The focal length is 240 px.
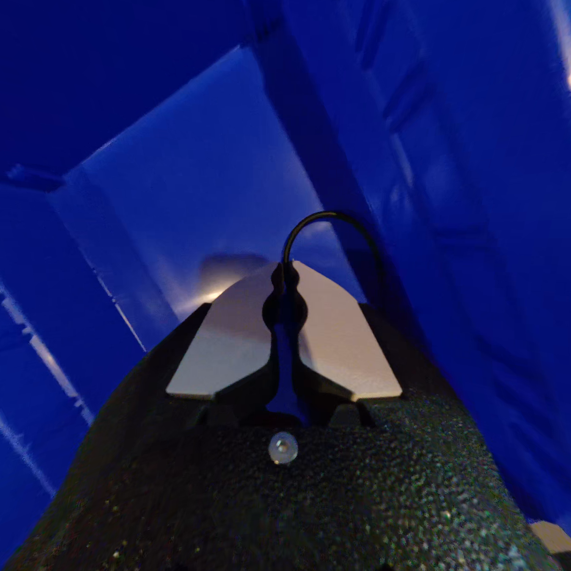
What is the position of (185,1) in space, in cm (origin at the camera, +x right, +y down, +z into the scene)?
(-4.2, -11.9, 10.0)

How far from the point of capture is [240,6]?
0.368 ft

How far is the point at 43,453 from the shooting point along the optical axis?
0.366 ft

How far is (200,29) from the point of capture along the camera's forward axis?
113 millimetres

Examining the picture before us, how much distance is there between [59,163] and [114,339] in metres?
0.114

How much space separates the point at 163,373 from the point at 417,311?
0.134 meters

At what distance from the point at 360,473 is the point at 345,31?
0.128 meters

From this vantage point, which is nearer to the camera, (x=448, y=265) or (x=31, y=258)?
(x=448, y=265)

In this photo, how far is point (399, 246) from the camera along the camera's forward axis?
0.123 meters

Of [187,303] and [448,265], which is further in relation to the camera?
[187,303]

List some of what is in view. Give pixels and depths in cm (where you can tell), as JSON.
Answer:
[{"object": "blue plastic bin", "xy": [191, 186], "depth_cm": 14.9}, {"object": "thin black cable", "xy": [333, 216]}]

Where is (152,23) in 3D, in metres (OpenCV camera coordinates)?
(-0.056, -0.111, 0.101)

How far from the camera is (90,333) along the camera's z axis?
0.490 feet

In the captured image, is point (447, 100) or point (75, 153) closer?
point (447, 100)

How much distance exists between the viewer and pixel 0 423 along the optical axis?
0.104m

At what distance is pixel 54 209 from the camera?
161 mm

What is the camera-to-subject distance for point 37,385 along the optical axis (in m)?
0.119

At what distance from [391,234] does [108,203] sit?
176mm
